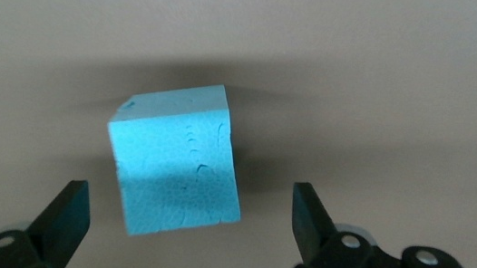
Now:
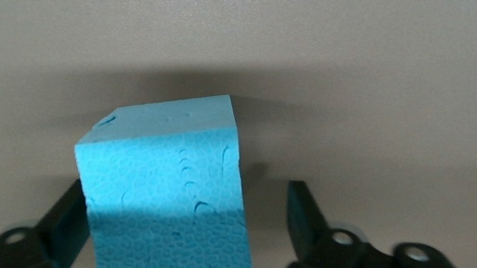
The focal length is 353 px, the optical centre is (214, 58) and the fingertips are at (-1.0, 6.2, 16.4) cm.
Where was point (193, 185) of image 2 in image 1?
[196, 152]
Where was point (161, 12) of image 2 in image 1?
[169, 17]
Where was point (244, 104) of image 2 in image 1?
[235, 92]
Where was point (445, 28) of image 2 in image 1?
[400, 31]
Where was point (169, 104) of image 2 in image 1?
[175, 92]
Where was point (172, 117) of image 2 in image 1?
[179, 102]
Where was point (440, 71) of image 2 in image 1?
[397, 65]
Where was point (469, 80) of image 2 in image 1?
[421, 72]
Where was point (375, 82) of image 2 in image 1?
[344, 75]
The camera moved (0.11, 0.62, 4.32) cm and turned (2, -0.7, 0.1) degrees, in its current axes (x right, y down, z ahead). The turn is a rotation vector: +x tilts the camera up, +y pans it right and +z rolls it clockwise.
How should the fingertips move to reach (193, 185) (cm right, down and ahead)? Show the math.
Same point in image 1: (196, 152)
Lens distortion: small
With the camera's turn undone = (196, 152) rotated by (-2, 0.7, -0.1) degrees = (200, 165)
Parallax in y = 165 − 185 = -20 px
Pixels from centre = 165 − 58 = 107 px
Depth = (focal length × move down − pixels from centre × move ahead) ÷ parallax = (353 × 0.62 − 107 × 4.32) ÷ (-20) = (218.86 − 462.24) ÷ (-20) = -243.38 ÷ (-20) = 12.2 cm
Right of the camera = (x − centre x) × depth ÷ focal length = (193 − 214) × 12.2 ÷ 353 = -0.7 cm
Down from the camera = (y − centre y) × depth ÷ focal length = (185 − 58) × 12.2 ÷ 353 = 4.4 cm
From the fingertips = (right, down, depth) − fingertips = (-0.7, 4.4, 12.2) − (-1.0, 6.2, 16.4) = (0.3, -1.8, -4.2) cm
If I closed now, would that point be between the fingertips? no
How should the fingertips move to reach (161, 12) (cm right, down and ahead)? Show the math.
Same point in image 1: (169, 17)
Lens distortion: small
With the camera's turn undone = (169, 17) rotated by (-2, 0.7, -0.1) degrees = (173, 30)
Parallax in y = 30 − 12 = 18 px
Pixels from centre = 30 − 58 = -28 px
Depth = (focal length × move down − pixels from centre × move ahead) ÷ parallax = (353 × 0.62 − (-28) × 4.32) ÷ 18 = (218.86 − (-120.96)) ÷ 18 = 339.82 ÷ 18 = 18.9 cm
Right of the camera = (x − centre x) × depth ÷ focal length = (161 − 214) × 18.9 ÷ 353 = -2.8 cm
Down from the camera = (y − centre y) × depth ÷ focal length = (12 − 58) × 18.9 ÷ 353 = -2.5 cm
From the fingertips = (right, down, depth) − fingertips = (-2.8, -2.5, 18.9) − (-1.0, 6.2, 16.4) = (-1.8, -8.7, 2.5) cm
If I closed now, would that point be between the fingertips? no
